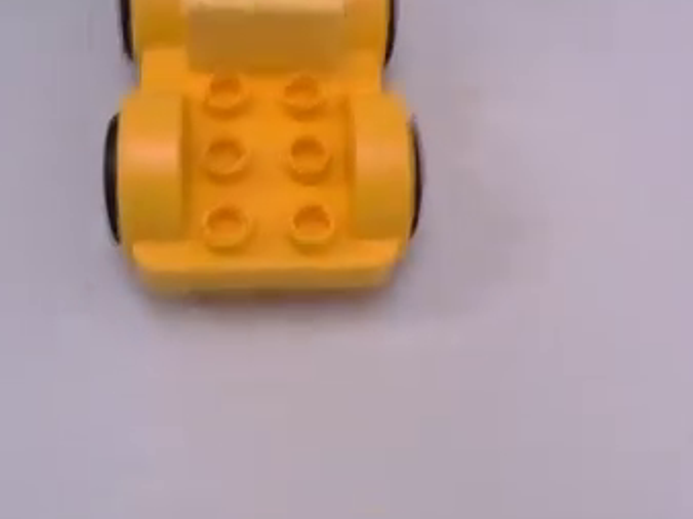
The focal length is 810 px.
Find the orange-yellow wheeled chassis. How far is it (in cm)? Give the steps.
Location: (267, 179)
Endpoints: (132, 91), (388, 87)
Size in pixels = sqrt((388 - 132)**2 + (91 - 87)**2) = 256 px
True size ~ 5.2 cm
Depth = focal length * true size / size in pixels = 810 * 5.2 / 256 = 16.5 cm
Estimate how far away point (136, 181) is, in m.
0.148
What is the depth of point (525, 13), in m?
0.218
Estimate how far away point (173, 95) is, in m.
0.154
